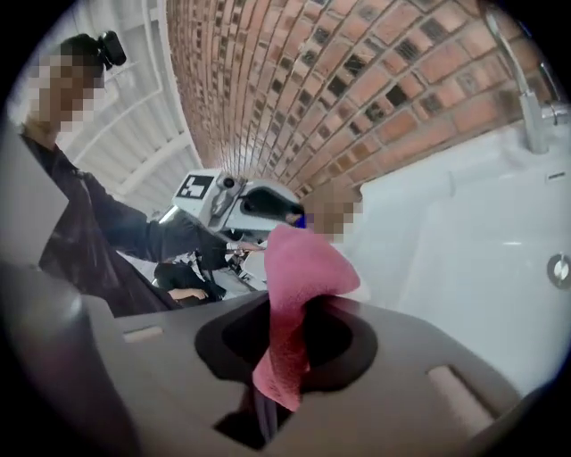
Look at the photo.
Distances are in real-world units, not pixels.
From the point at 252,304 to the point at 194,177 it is 0.21 metres.
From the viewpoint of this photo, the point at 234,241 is 0.22 metres away.
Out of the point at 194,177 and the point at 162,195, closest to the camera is the point at 194,177.
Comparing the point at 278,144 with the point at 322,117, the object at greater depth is the point at 278,144.
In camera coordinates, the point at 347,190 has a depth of 0.52 metres.
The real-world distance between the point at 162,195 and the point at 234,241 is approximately 3.68 metres.
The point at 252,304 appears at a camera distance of 0.08 metres.
